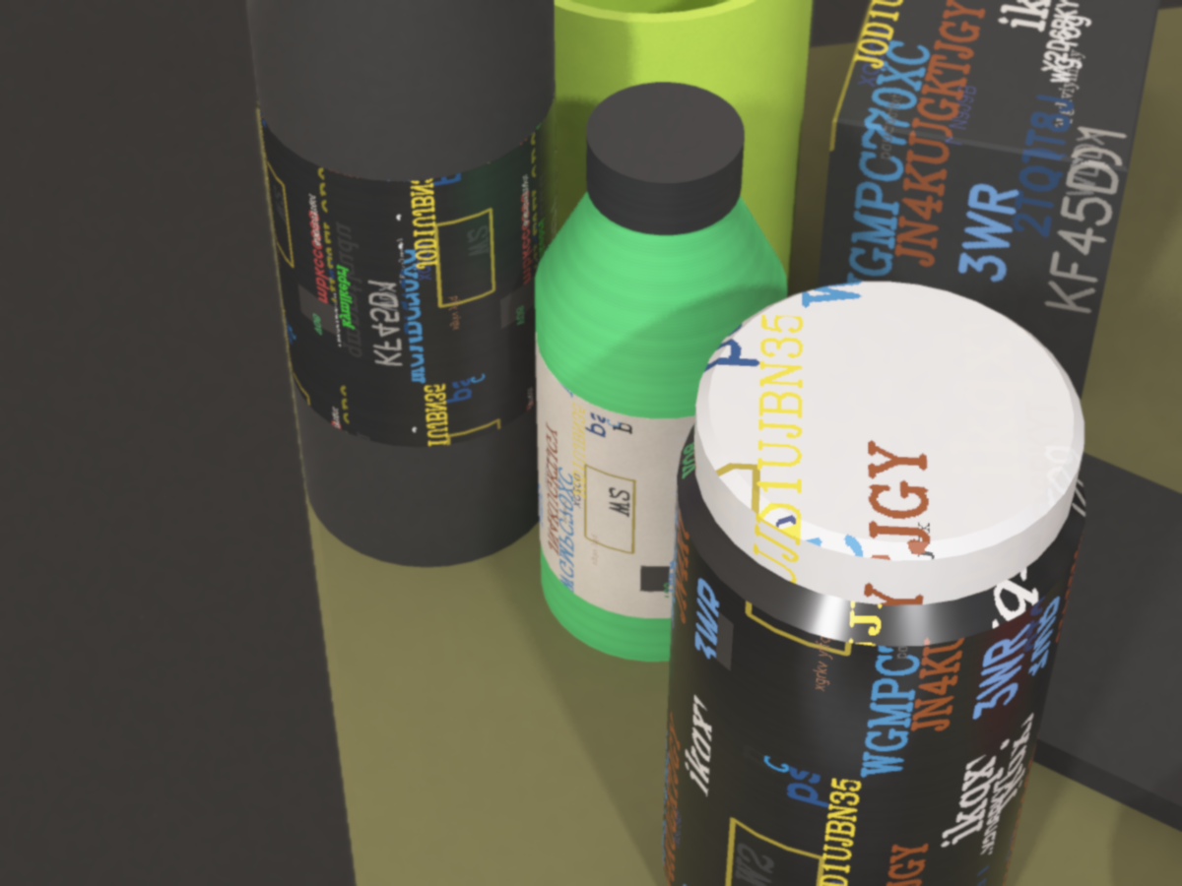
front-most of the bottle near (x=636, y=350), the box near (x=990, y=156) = bottle
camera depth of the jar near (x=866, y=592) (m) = 0.39
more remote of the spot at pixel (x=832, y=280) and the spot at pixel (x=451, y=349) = spot at pixel (x=832, y=280)
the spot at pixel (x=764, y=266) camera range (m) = 0.49
